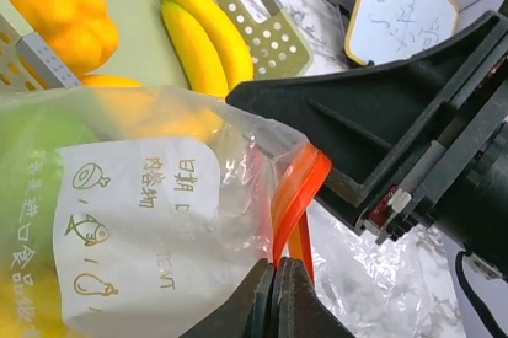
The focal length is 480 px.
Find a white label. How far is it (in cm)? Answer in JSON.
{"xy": [142, 263], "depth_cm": 14.4}
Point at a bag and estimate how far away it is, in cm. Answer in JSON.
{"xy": [81, 220], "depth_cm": 14.4}
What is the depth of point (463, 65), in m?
0.19
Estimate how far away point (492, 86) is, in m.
0.20
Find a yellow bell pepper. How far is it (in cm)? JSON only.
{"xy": [65, 11], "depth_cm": 29.8}
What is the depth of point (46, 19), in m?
0.29
